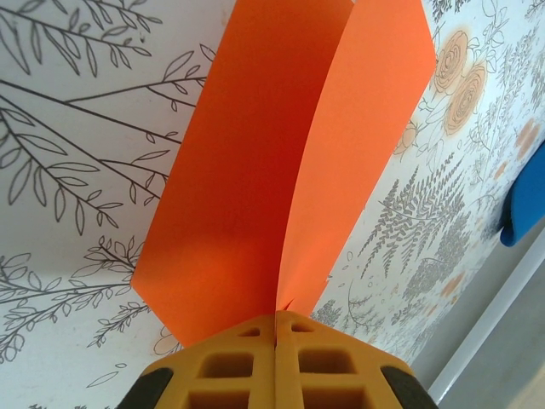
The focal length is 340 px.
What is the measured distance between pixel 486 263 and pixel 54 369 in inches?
26.86

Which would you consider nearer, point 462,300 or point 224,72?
point 224,72

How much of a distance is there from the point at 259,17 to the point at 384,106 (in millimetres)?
65

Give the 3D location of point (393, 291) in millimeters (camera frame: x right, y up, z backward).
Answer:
(105, -73, -280)

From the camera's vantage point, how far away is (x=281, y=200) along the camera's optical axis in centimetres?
10.2

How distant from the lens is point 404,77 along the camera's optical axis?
0.419ft

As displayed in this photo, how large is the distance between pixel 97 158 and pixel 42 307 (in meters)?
0.041

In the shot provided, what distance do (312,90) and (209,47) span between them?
1.23 inches

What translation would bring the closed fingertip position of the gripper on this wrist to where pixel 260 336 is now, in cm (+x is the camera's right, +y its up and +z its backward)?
(-0.4, 0.5, 1.8)

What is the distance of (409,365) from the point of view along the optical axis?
574mm

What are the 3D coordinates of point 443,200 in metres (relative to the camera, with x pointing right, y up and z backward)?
(0.129, 0.003, -0.247)

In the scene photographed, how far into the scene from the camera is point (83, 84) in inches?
2.57

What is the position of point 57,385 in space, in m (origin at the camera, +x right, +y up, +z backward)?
(-0.062, -0.053, -0.098)

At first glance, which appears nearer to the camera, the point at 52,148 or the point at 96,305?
the point at 52,148

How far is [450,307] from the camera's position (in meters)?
0.547

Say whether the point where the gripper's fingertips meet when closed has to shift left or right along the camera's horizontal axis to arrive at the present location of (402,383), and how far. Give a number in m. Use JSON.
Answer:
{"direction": "right", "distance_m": 0.021}

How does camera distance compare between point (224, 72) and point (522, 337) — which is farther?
point (522, 337)

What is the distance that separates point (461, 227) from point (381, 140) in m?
0.240

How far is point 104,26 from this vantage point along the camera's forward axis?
63 mm

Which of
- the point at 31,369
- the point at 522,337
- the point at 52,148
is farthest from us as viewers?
the point at 522,337

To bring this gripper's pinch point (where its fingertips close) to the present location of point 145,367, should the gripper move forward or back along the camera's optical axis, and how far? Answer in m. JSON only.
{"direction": "forward", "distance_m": 0.026}

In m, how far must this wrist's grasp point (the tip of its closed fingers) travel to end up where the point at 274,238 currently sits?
0.027

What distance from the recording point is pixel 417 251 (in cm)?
26.8

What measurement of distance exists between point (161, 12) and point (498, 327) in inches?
28.81

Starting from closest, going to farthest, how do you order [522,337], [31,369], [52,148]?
[52,148] < [31,369] < [522,337]

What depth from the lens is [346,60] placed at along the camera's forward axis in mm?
95

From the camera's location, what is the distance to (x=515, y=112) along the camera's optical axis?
0.851ft
